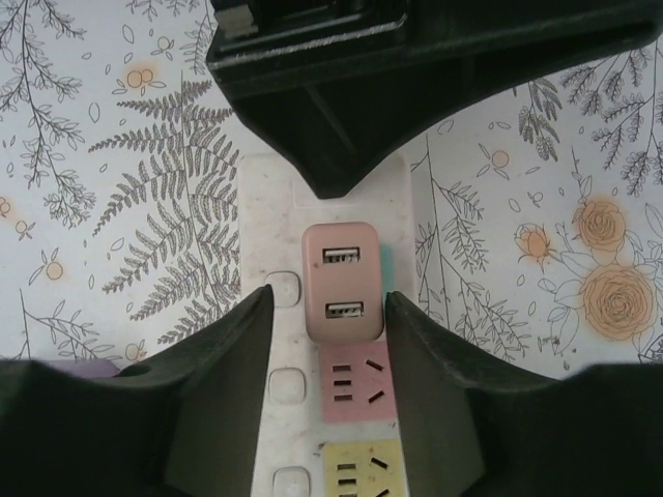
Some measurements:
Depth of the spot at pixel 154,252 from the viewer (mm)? 205 mm.
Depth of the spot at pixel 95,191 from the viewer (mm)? 206 mm.
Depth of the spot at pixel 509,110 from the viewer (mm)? 220 mm.
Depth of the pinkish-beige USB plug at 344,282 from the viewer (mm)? 133 mm.
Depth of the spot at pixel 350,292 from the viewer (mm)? 133 mm.
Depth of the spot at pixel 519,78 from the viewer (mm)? 97 mm.
